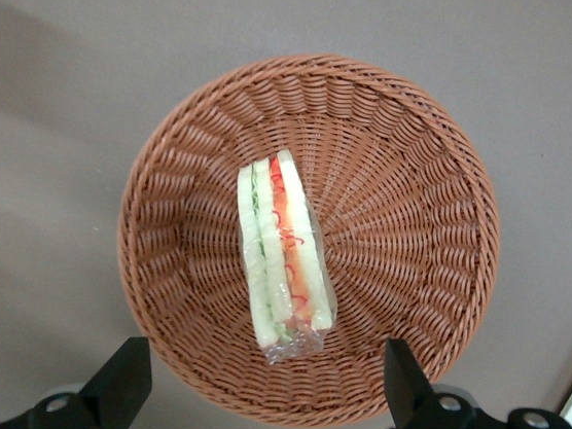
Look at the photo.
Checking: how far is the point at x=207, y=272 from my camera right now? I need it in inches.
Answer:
Maybe 14.0 in.
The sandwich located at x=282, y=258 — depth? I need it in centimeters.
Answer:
I'd say 25.9 cm.
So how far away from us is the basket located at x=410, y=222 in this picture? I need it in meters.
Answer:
Its depth is about 0.335 m.
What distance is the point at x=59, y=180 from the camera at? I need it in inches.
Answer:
14.2 in or so.
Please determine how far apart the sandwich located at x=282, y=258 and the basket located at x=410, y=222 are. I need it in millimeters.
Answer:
Just about 134 mm.
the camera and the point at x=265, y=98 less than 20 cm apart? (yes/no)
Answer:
No.
